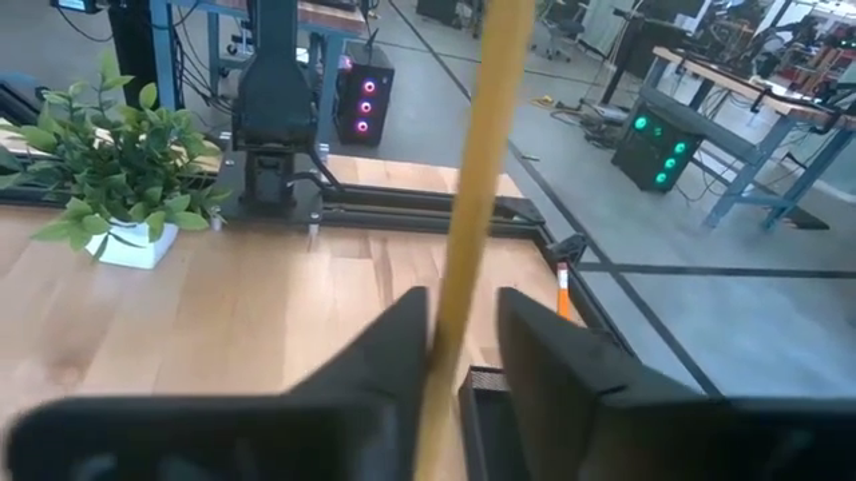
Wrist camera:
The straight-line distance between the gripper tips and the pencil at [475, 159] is 1.9 in.
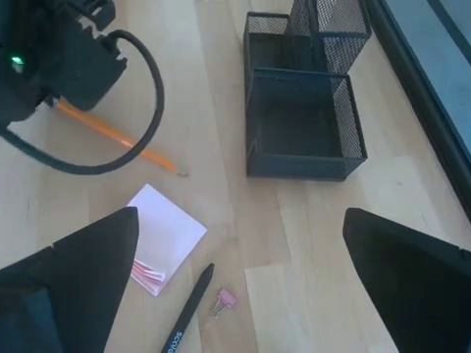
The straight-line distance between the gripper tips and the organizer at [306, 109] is 11.8 in.
